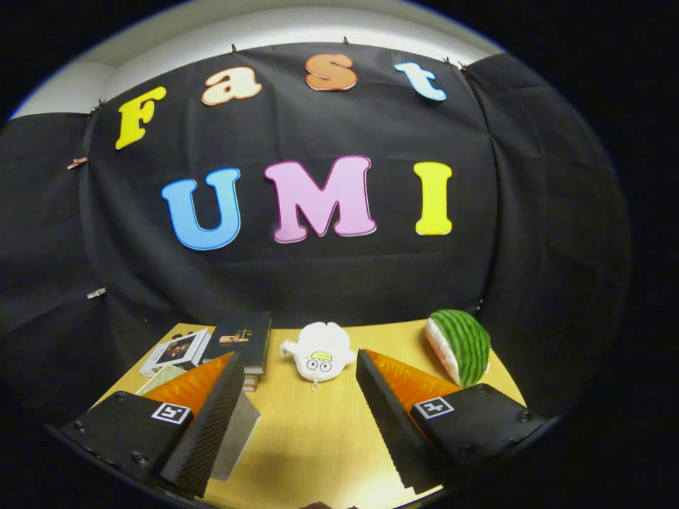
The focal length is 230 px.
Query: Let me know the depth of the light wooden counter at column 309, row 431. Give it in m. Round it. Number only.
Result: 0.35
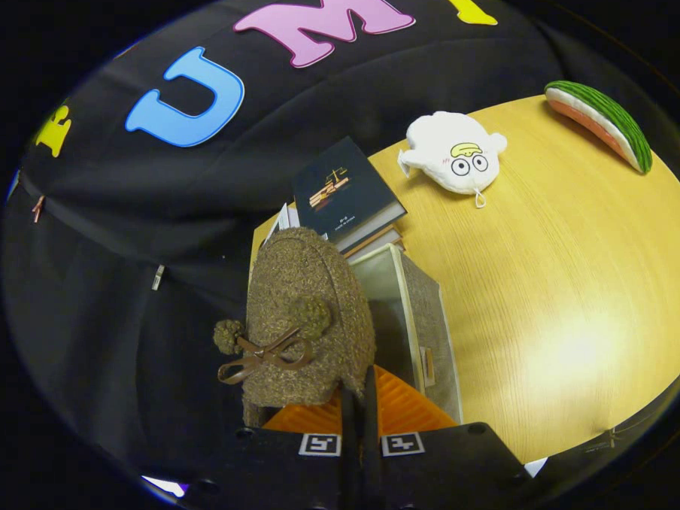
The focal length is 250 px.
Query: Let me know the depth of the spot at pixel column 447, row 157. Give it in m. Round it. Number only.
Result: 0.34
